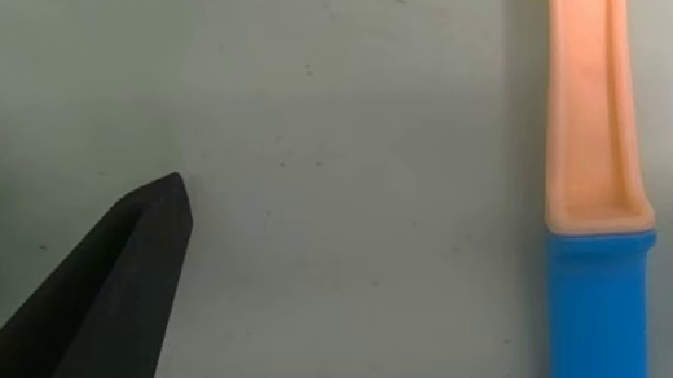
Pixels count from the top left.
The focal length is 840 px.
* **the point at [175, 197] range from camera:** 12.5 centimetres
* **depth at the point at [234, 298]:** 13.5 centimetres
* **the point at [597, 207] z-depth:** 11.6 centimetres
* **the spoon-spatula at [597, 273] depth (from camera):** 11.6 centimetres
